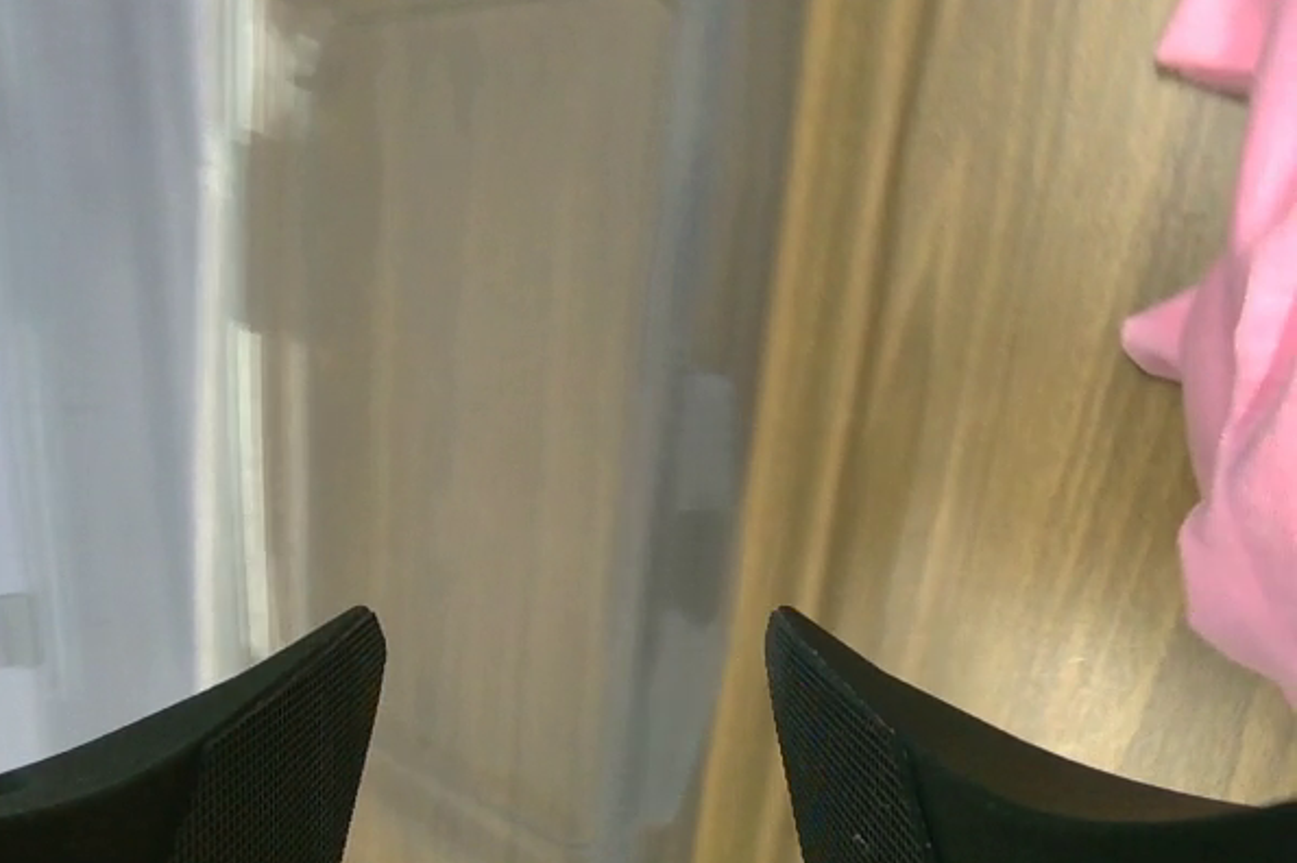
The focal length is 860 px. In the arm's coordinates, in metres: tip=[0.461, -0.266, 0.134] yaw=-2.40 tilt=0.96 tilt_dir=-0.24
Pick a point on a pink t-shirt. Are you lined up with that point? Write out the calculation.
Pink t-shirt: at (1245, 378)
Spot straight below the gripper: (834, 531)
Gap right in the image ≈ 0.090 m
Gap up in the image ≈ 0.039 m
Image right, in the arm's axes = (cos(yaw), sin(yaw)) = (cos(-2.40), sin(-2.40)) = (-0.737, -0.675)
Image up, in the arm's axes = (-sin(yaw), cos(yaw)) = (0.675, -0.737)
Move = gap right · image right + gap up · image up = 0.090 · (-0.737, -0.675) + 0.039 · (0.675, -0.737) = (-0.040, -0.089) m
New position = tip + move = (0.461, -0.266) + (-0.040, -0.089) = (0.421, -0.355) m
Length of the move = √((-0.040)² + (-0.089)²) = 0.098 m
Lined up (within 0.02 m)? 0.098 ≥ 0.02, so no
